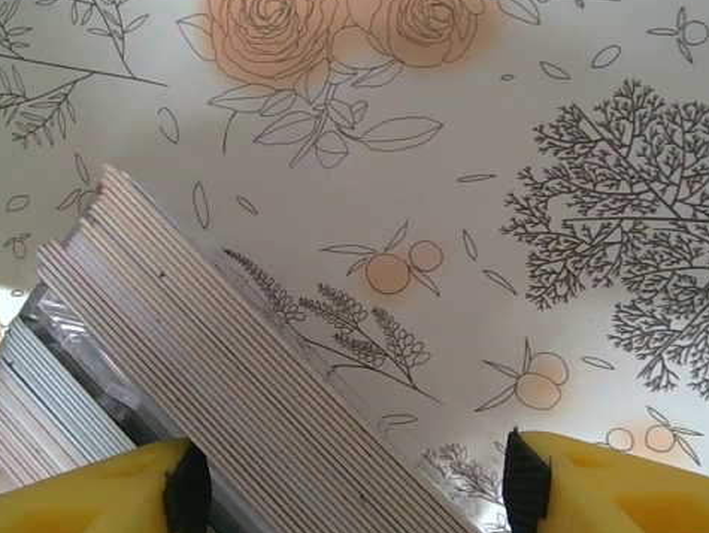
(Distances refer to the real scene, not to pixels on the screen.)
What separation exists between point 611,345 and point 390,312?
55 mm

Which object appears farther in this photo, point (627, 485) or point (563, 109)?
point (563, 109)

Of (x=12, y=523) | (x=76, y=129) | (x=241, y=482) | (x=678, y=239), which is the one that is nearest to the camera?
(x=12, y=523)

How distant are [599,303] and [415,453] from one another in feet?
0.199

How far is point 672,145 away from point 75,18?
0.166 m

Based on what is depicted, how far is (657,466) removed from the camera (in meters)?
0.077

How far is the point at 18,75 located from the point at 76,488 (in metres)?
0.146

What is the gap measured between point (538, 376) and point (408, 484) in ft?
0.236

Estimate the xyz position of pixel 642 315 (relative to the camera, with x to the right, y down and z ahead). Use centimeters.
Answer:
(7.0, 1.2, 14.2)

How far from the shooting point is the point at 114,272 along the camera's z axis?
3.58 inches

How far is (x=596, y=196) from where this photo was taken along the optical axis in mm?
142

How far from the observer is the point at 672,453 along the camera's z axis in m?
0.143

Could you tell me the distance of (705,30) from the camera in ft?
0.438

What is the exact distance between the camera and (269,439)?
89 mm

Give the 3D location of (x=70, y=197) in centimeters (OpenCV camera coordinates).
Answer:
(-8.4, -2.0, 17.1)

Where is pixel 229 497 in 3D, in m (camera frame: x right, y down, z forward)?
(-0.021, 0.038, 0.096)

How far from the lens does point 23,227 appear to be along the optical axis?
0.175 m

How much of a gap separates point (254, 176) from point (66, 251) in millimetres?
73

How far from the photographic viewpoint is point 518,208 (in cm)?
14.6

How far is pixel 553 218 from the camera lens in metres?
0.144

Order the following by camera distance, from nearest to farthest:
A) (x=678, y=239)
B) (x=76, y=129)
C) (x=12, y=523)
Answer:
(x=12, y=523) → (x=678, y=239) → (x=76, y=129)

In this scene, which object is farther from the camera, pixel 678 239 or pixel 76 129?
pixel 76 129
